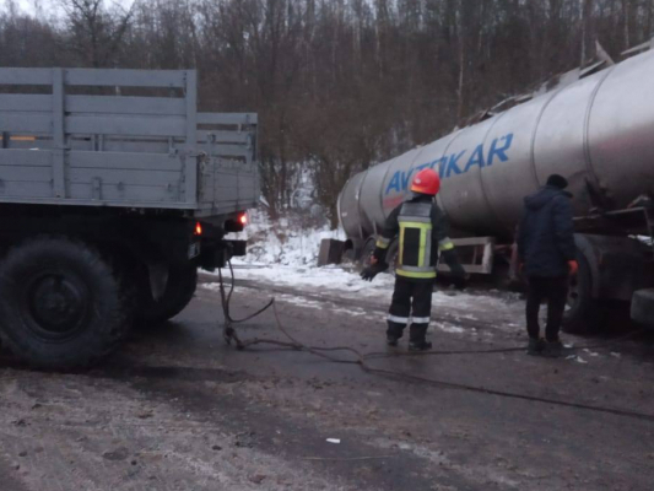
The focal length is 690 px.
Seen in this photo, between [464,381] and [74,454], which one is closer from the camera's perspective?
[74,454]

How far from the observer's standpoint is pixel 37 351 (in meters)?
5.49

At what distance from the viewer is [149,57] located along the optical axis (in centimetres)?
2947

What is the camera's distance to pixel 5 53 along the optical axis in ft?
73.4

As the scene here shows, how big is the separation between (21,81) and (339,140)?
17.2m

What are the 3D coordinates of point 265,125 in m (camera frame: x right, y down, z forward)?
(-2.22, -4.33, 24.79)

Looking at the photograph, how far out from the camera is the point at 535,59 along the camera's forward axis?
25.2 metres

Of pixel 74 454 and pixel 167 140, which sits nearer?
pixel 74 454

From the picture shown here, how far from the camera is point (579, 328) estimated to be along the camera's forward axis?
23.5 feet

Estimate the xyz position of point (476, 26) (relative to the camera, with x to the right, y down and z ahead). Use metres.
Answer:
(6.30, -9.22, 28.94)

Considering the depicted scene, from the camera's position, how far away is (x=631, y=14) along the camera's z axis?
76.8 ft

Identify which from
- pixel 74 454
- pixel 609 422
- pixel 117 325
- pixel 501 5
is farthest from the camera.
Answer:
pixel 501 5

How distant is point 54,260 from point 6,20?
28.9 m

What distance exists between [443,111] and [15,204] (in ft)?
66.5

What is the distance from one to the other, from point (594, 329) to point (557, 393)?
89.9 inches

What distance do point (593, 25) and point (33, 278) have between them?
24471 millimetres

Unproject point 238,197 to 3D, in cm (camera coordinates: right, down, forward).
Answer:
(-87, -48, 672)

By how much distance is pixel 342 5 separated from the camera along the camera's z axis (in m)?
35.0

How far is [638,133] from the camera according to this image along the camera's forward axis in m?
6.55

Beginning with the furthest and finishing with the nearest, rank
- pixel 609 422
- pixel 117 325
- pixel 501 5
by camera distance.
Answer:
pixel 501 5 → pixel 117 325 → pixel 609 422

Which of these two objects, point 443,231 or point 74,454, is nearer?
point 74,454

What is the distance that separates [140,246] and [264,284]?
5.79 m

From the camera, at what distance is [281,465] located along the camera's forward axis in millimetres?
3734
